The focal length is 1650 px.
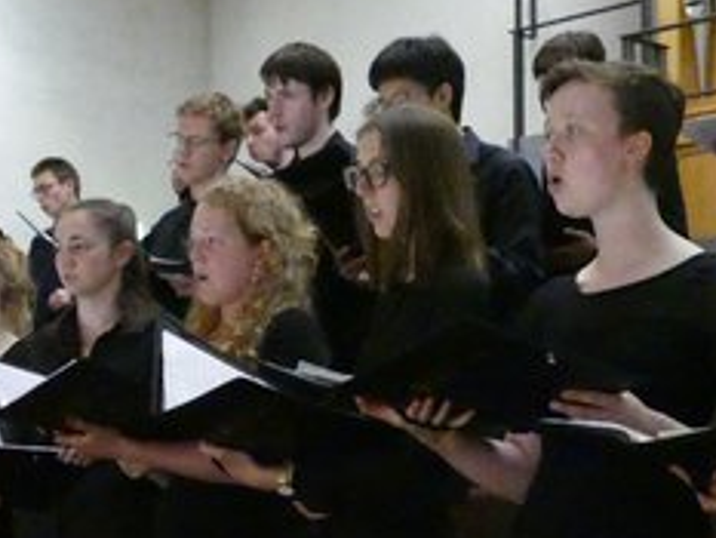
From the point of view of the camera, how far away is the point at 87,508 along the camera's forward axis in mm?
3243

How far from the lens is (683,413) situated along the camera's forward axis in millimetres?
2226

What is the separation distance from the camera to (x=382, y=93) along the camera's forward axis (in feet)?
13.1

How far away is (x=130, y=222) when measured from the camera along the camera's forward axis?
141 inches

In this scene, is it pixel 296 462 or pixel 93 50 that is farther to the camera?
pixel 93 50

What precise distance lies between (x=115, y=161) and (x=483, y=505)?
664 cm

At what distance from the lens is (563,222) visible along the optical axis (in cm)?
417

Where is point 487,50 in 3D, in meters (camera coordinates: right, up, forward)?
(0.68, 1.14, 8.70)

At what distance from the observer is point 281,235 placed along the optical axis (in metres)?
3.13

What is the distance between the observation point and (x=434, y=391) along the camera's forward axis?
2.04 m

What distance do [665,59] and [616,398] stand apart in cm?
671

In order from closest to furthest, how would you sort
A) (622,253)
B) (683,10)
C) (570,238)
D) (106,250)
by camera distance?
1. (622,253)
2. (106,250)
3. (570,238)
4. (683,10)

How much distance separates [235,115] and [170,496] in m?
1.70

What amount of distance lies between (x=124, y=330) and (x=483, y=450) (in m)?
1.33

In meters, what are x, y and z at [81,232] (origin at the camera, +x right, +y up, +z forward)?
(-0.57, 0.08, 3.50)

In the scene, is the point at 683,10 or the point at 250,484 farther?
the point at 683,10

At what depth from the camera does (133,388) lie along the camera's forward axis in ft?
8.72

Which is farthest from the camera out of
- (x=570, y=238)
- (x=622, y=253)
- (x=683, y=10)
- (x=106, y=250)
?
(x=683, y=10)

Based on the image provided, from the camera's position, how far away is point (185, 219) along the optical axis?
14.8 ft

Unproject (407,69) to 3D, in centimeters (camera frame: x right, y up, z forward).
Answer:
(12, 48, 399)

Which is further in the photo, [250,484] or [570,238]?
[570,238]

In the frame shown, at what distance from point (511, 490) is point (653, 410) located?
26 centimetres

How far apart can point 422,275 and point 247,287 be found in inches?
20.0
